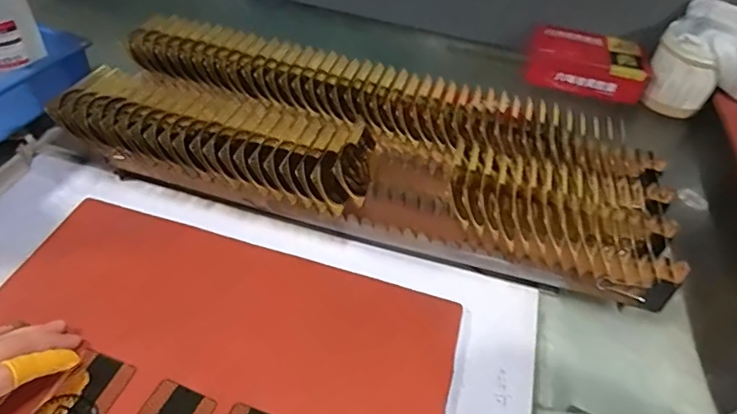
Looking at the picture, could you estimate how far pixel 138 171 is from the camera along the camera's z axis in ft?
1.918

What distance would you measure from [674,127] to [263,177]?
69.7 centimetres

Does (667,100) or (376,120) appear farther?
(667,100)

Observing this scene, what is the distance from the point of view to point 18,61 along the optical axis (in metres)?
0.601

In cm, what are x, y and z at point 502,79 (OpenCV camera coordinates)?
(23.4, -22.2, 91.3)

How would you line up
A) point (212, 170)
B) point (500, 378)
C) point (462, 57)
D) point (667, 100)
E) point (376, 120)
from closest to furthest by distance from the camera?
point (500, 378)
point (212, 170)
point (376, 120)
point (667, 100)
point (462, 57)

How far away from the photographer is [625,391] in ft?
1.541

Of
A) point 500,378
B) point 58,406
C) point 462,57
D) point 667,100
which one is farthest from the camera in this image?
point 462,57

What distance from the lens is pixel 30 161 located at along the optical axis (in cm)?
61.8

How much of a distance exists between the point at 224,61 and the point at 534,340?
1.469 ft

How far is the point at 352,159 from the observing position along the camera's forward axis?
0.590 m

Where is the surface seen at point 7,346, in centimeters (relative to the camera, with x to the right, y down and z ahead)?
(-26.4, 10.2, 38.6)

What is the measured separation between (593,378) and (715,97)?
0.534m

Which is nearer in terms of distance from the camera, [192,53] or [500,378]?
[500,378]

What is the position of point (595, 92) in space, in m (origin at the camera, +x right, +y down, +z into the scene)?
(0.352, -0.178, 0.811)

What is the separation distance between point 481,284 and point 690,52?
49.2 centimetres

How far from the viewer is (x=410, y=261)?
21.34 inches

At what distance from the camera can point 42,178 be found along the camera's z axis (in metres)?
0.599

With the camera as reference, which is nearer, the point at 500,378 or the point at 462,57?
the point at 500,378

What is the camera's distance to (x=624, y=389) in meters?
0.471

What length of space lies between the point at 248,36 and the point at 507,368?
471 mm

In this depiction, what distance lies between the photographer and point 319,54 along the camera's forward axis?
24.28 inches

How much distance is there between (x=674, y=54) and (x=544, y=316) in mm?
484
